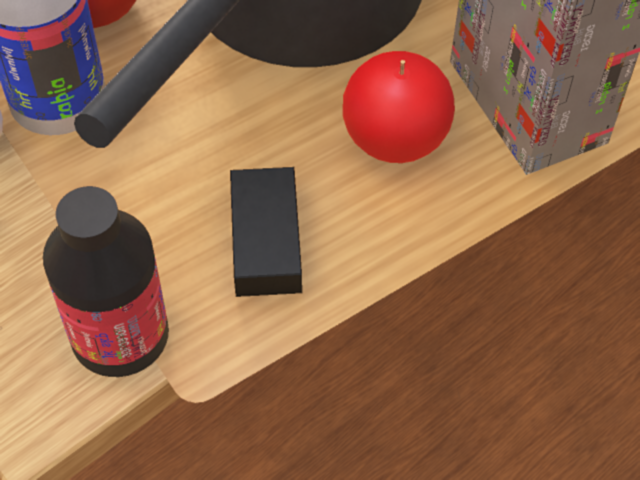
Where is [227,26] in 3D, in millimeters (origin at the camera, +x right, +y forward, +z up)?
(-60, 796, 139)

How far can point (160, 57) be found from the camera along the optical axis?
25.98 inches

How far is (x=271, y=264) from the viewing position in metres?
0.696

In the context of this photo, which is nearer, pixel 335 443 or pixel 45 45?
pixel 45 45

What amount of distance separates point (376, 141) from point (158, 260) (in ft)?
0.483

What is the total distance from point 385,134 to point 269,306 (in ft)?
0.400

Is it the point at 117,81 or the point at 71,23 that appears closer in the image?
the point at 117,81

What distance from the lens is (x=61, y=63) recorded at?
72.2 cm

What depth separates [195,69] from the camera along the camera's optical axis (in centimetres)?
80.3

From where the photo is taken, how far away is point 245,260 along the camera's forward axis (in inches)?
27.44

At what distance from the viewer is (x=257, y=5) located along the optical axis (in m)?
0.761

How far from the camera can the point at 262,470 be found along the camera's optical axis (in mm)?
1312

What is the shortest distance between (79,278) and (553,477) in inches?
32.75

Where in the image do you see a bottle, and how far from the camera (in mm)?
(105, 284), 606 mm

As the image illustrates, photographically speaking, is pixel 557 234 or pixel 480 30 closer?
pixel 480 30

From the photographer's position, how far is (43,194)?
74.8 cm

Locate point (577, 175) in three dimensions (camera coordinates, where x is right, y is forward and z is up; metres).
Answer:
(0.160, 0.759, 0.040)

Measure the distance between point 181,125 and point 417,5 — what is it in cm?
18.3
